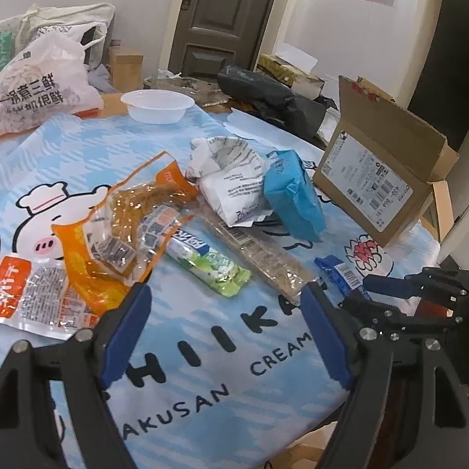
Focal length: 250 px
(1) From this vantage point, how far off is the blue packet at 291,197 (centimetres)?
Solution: Around 20.9 centimetres.
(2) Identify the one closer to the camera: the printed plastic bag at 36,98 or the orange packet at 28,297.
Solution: The orange packet.
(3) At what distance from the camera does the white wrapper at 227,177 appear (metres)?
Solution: Around 0.244 metres.
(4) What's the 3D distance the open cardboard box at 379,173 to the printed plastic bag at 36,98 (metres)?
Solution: Around 0.522 metres.
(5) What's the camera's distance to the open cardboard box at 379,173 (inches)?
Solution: Around 10.3 inches.
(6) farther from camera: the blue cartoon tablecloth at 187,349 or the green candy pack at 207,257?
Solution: The green candy pack.
